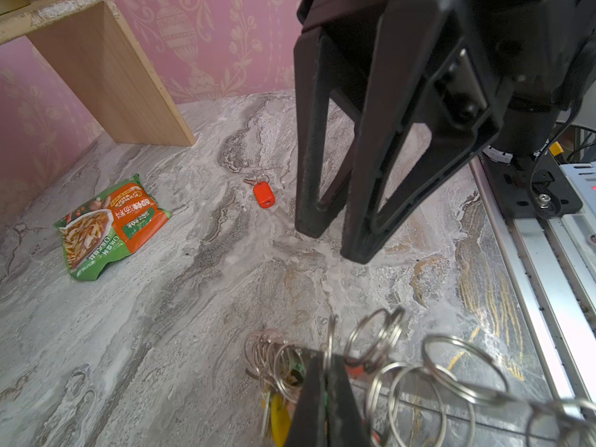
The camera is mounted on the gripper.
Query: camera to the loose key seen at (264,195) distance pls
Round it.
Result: That's 0.36 m.
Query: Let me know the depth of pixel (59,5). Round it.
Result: It's about 0.31 m away.
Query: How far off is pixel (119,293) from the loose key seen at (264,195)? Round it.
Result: Around 0.19 m, point to point.
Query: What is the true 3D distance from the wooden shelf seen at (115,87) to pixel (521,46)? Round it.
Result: Around 0.54 m.
